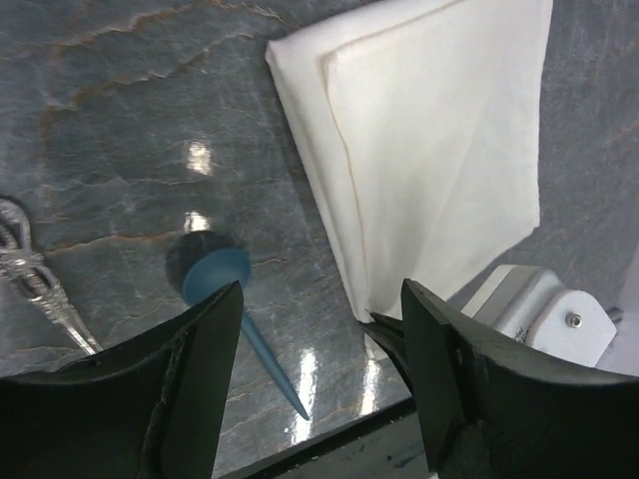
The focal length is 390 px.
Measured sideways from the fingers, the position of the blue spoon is 2.1 inches left.
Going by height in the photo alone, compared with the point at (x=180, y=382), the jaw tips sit higher.
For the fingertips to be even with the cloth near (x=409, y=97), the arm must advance 6.3 inches.
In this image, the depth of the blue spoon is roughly 8.3 inches.
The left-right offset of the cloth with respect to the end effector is 2.3 inches right.
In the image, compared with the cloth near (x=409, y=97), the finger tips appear lower.
